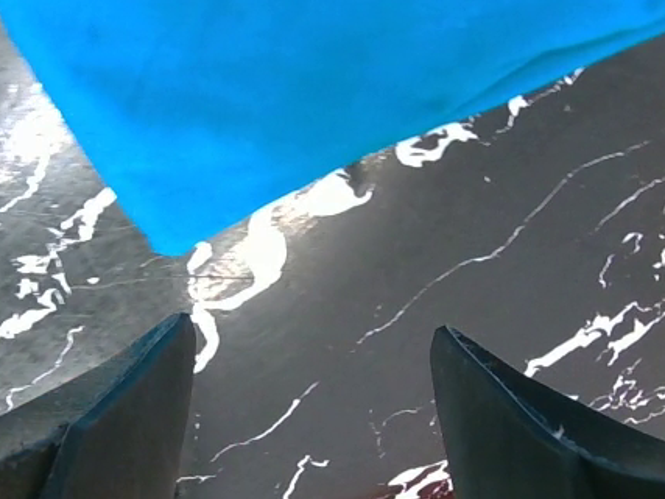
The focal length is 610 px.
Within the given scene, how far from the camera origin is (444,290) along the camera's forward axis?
8.28 inches

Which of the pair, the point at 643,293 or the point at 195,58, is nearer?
the point at 195,58

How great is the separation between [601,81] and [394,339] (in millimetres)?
106

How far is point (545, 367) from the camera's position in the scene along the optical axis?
0.781 feet

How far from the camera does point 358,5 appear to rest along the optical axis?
0.15 m

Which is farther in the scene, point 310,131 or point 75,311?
point 75,311

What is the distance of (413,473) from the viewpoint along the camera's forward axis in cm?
25.8

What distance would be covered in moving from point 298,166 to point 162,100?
0.128 ft

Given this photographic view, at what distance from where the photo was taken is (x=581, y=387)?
24.7 cm

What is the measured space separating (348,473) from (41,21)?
7.82 inches

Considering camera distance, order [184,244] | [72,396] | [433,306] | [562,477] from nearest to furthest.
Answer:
1. [562,477]
2. [72,396]
3. [184,244]
4. [433,306]

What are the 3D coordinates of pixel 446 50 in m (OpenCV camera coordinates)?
(0.029, -0.050, 0.156)

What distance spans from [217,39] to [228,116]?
1.9 cm

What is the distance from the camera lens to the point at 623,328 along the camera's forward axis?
0.767 ft

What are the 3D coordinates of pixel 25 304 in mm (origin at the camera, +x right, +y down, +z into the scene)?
(-96, 17, 186)

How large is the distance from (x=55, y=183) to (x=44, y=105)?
22 millimetres

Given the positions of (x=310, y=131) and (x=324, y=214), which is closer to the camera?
(x=310, y=131)

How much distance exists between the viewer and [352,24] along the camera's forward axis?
0.491 ft

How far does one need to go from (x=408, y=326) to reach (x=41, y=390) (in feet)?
0.42

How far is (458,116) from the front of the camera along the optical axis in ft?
0.56

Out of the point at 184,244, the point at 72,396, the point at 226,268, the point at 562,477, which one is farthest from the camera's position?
the point at 226,268

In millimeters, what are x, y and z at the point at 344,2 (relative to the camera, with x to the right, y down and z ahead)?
(3, -59, 147)

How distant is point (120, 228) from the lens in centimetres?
17.9
